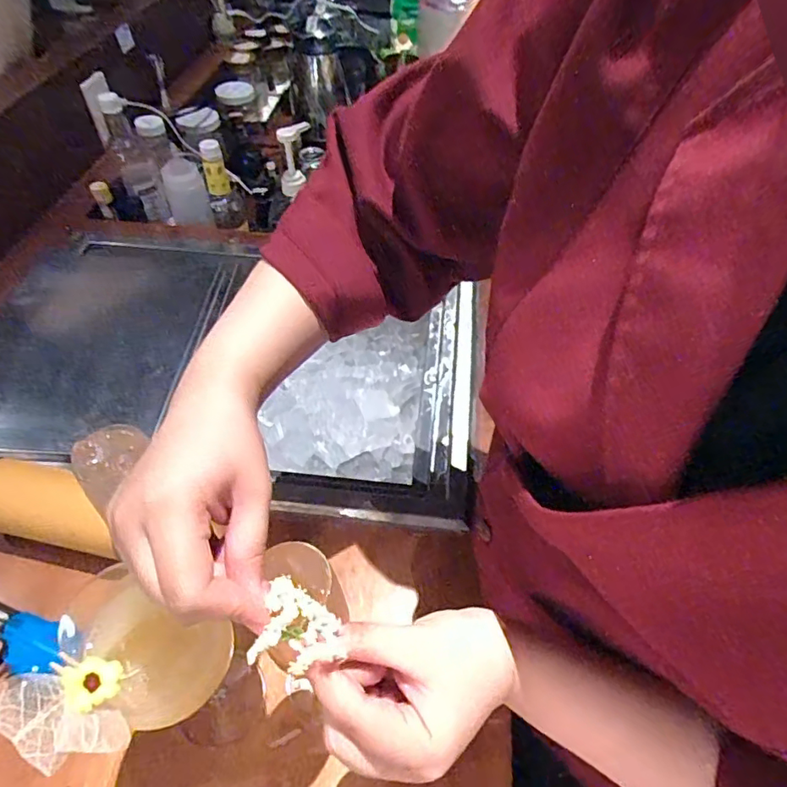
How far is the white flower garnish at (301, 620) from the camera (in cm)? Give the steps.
Endpoints: (281, 576), (251, 665)
Real span ≈ 4.5 cm
Span in the image = √((281 − 251)² + (665 − 576)²) = 94 px
Focal length ≈ 530 px
Depth = focal length × real span / span in the image = 530 × 4.5 / 94 = 25.4 cm
